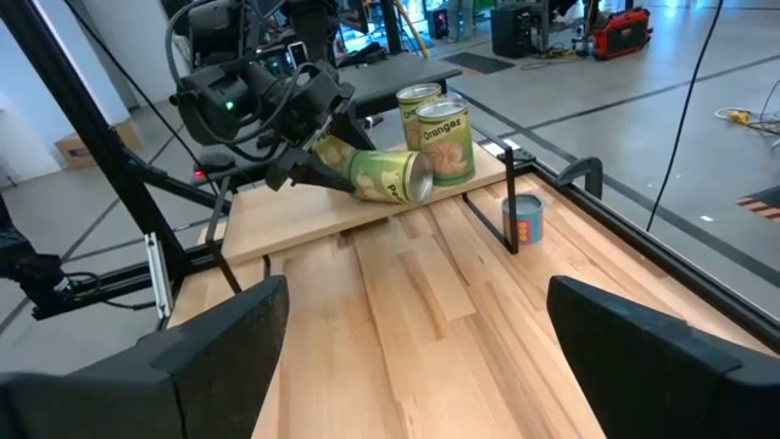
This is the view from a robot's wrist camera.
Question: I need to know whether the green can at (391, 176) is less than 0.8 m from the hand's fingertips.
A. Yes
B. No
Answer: A

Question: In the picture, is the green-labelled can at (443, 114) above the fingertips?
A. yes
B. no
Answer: A

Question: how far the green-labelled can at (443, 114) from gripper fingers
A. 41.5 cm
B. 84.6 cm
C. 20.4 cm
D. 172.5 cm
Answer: A

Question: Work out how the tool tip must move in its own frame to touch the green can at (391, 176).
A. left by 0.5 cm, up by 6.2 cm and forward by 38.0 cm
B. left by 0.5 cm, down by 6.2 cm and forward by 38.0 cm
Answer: B

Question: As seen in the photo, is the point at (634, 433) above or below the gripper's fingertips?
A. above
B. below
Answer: B

